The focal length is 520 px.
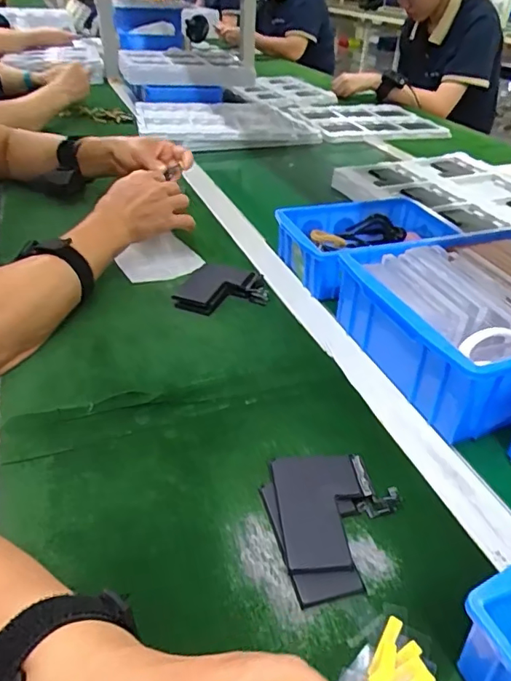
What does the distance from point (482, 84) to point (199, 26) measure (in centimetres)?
138.5

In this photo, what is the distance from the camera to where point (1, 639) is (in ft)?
0.646

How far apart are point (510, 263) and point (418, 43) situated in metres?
1.500

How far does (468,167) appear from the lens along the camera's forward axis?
978 millimetres

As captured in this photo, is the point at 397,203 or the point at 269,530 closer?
the point at 269,530

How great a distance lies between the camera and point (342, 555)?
32.0cm

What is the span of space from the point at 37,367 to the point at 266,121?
3.153 feet

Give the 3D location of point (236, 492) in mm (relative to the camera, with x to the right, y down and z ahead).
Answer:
(-13, 109, 368)

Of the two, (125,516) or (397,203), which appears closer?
(125,516)

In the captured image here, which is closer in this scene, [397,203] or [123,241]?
[123,241]

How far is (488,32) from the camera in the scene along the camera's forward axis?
1464 millimetres

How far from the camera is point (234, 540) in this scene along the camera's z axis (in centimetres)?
33.7

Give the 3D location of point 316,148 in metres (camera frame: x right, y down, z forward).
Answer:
(0.141, -0.445, 1.195)

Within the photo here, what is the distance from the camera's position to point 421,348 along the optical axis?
16.35 inches

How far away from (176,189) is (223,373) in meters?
0.300

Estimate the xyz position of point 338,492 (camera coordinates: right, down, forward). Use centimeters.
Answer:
(5.8, 10.6, 36.0)

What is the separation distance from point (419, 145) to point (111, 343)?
1063 millimetres

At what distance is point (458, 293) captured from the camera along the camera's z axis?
0.465 metres

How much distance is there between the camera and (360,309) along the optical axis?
0.504m

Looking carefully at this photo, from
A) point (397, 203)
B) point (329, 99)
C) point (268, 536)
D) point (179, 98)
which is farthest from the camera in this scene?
point (329, 99)

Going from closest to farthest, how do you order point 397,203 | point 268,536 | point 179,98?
point 268,536
point 397,203
point 179,98

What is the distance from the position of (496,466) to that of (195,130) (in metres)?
1.009

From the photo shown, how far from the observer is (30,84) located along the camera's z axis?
1.324m
